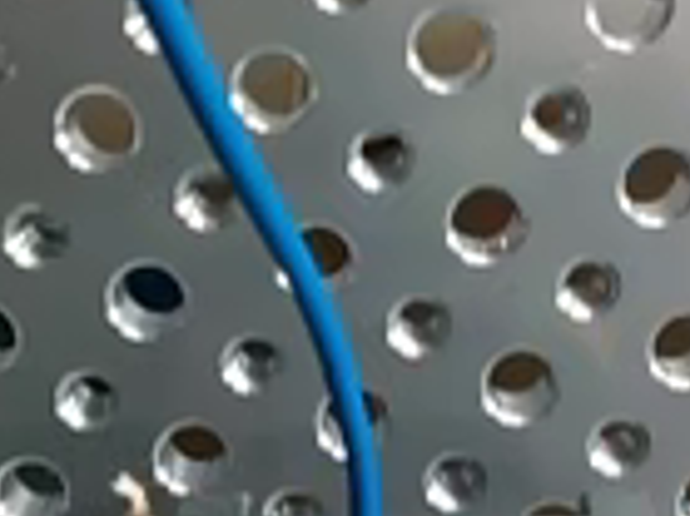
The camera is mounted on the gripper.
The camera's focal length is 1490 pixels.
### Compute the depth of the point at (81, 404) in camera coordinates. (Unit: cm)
17.8 centimeters or so.

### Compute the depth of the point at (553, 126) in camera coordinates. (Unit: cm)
It's about 17.3 centimeters away.

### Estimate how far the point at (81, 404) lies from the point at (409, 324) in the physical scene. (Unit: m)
The distance is about 0.040 meters.

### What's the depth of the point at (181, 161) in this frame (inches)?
About 6.7 inches.

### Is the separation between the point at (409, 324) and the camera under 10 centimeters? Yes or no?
no

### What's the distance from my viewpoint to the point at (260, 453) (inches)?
It's about 7.0 inches away.

